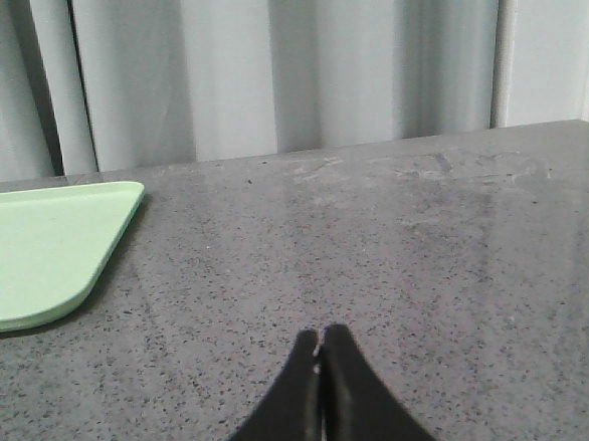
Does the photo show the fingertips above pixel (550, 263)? No.
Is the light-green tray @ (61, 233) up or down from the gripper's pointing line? Move the gripper down.
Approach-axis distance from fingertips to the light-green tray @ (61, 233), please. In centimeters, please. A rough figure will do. About 31 cm along the axis.
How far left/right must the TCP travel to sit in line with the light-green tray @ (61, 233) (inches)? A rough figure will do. From here, 9 in to the left.
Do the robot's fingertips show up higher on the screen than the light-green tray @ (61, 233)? No.
